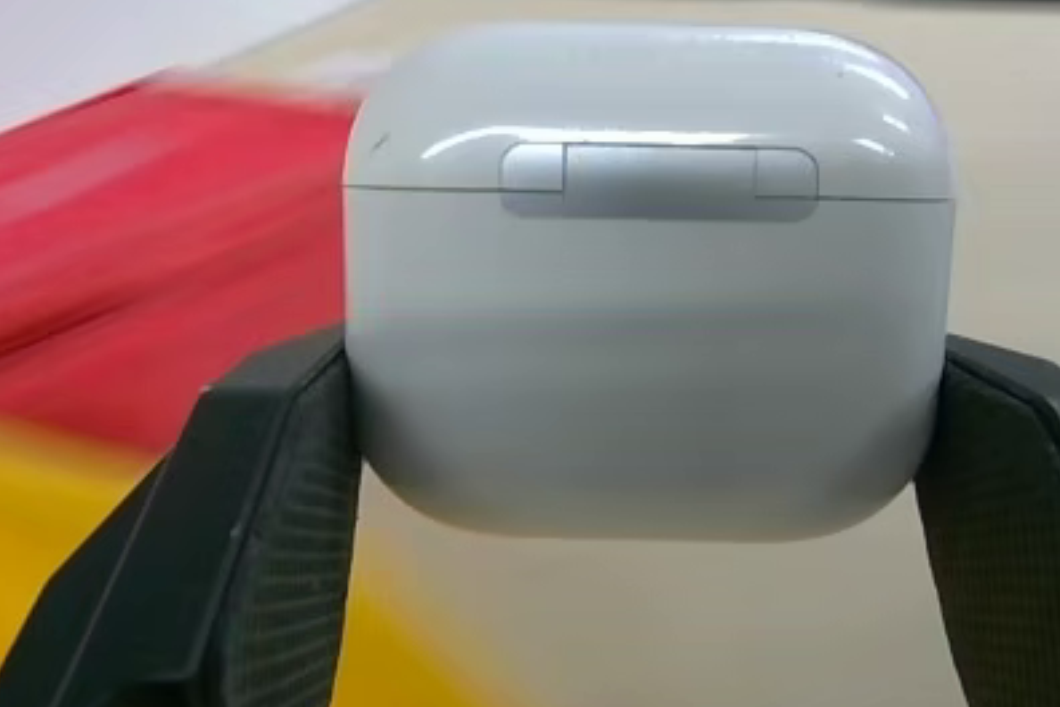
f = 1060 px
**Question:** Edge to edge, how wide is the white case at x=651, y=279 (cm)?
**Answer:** That'd be about 5.0 cm.

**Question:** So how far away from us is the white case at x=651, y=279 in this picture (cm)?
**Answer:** 8.6 cm from the camera.

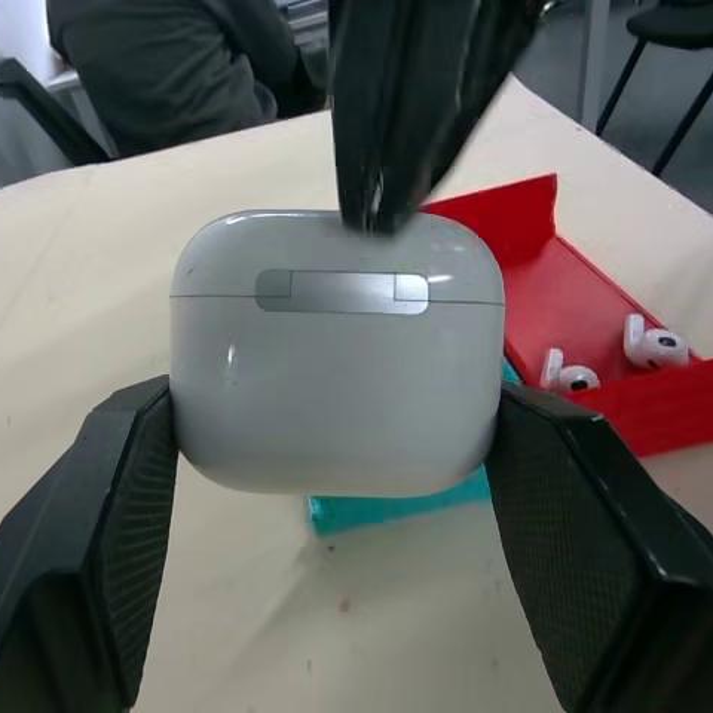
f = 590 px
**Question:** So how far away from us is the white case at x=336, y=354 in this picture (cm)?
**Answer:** 8.7 cm from the camera.

